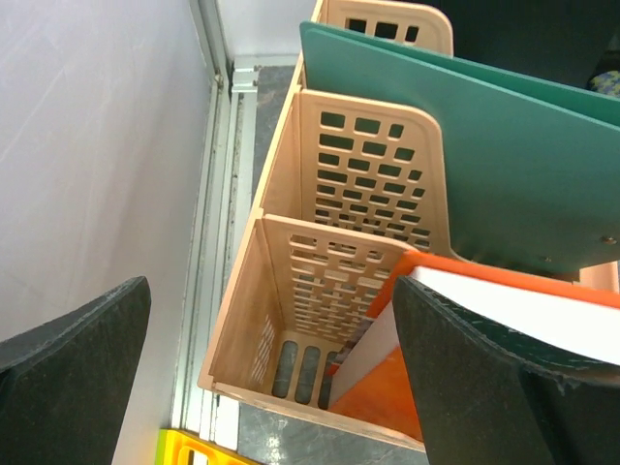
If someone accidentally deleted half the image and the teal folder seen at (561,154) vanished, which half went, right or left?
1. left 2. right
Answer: 2
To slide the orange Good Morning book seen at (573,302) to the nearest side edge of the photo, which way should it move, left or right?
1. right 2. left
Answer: 1
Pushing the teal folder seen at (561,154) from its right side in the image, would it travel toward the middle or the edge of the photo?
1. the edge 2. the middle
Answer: 2
